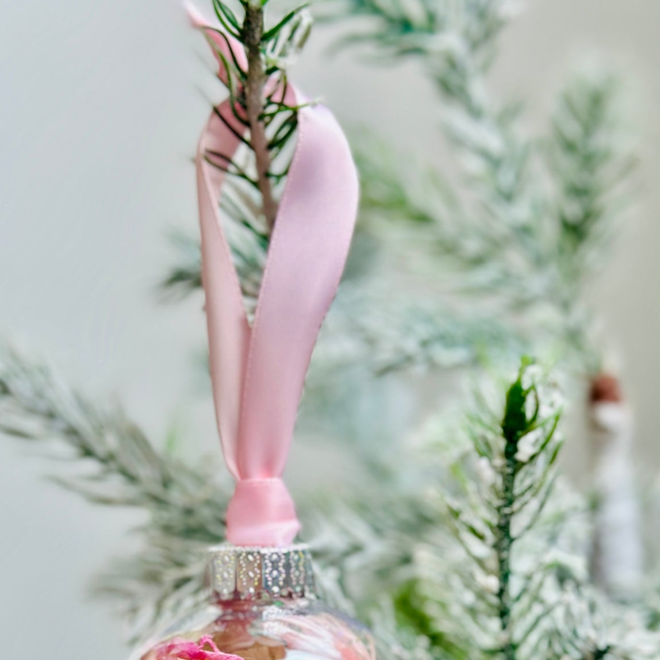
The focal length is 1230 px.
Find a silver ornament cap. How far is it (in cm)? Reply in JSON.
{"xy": [260, 572], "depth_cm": 24.6}
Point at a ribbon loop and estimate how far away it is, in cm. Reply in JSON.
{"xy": [278, 312], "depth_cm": 24.6}
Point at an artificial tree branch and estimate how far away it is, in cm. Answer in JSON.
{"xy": [257, 103], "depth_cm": 24.5}
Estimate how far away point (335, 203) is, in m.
0.248
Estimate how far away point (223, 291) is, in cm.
25.3
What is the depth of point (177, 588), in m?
0.296
